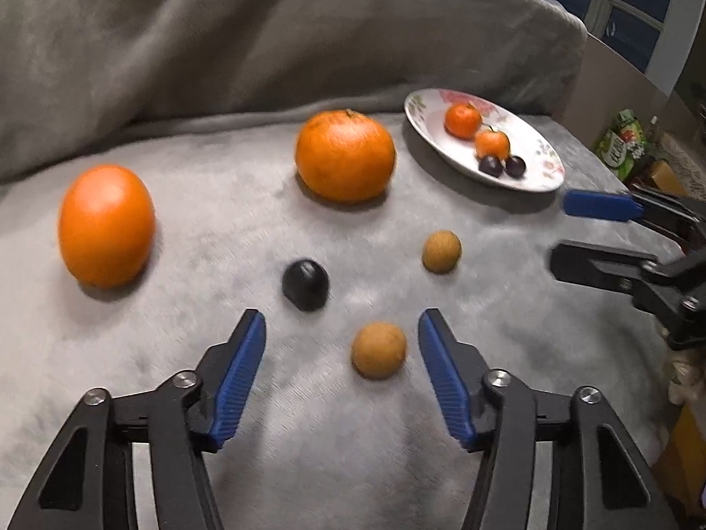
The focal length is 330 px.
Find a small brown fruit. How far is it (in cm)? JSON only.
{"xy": [379, 351], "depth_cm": 14.0}
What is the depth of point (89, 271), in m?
0.132
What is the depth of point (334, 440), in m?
0.124
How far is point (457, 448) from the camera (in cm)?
12.4
